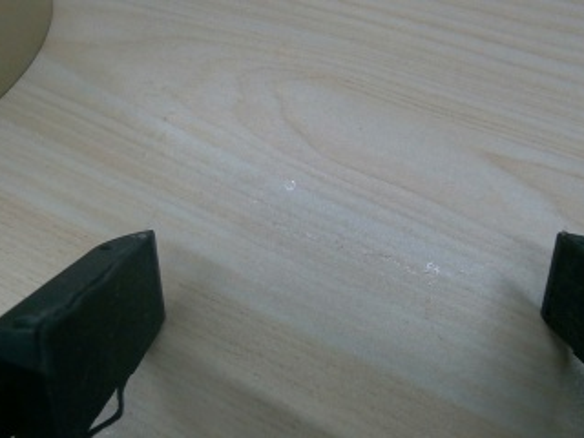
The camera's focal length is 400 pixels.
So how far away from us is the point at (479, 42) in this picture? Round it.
14 cm

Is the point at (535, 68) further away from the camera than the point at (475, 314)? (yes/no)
yes

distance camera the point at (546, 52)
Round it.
13 cm

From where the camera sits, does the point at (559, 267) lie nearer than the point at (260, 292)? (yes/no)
yes

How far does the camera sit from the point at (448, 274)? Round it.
10 cm

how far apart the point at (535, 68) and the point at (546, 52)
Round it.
1 cm

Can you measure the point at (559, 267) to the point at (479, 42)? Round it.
10 cm

